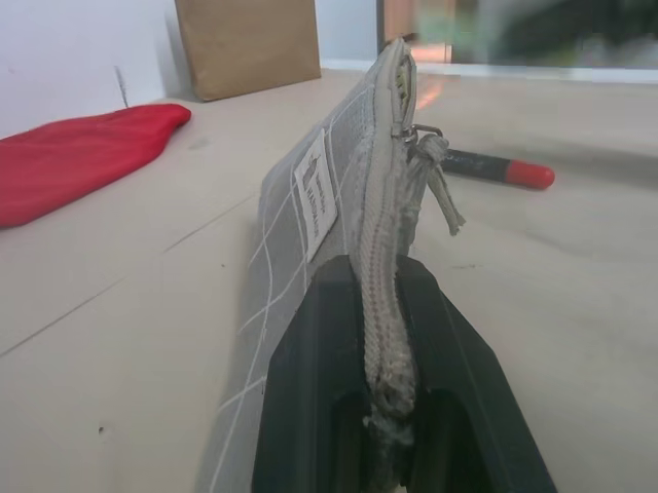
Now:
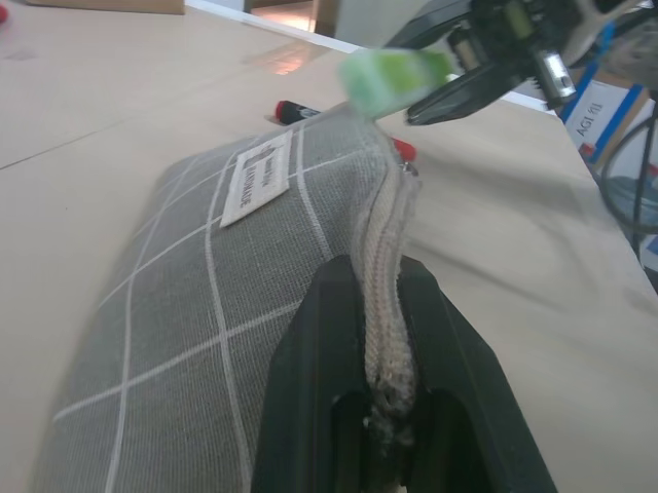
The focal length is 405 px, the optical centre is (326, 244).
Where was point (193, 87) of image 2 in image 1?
hidden
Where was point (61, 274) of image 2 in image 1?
[221, 329]
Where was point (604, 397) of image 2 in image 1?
out of view
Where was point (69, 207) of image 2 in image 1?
[229, 270]
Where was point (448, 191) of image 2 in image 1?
[606, 213]
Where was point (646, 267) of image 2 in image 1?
out of view
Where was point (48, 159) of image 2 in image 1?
[215, 229]
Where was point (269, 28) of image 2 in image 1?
hidden
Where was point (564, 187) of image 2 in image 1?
out of view
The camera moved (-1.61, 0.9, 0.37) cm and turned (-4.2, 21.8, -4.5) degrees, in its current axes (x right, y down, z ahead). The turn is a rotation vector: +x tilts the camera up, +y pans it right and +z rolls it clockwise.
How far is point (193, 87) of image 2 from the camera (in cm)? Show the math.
Match in image 1: hidden, so can't triangulate
Depth by eye ≈ 37.0 cm
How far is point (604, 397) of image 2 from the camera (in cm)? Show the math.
Match in image 1: out of view, so can't triangulate
Depth by eye ≈ 17.0 cm
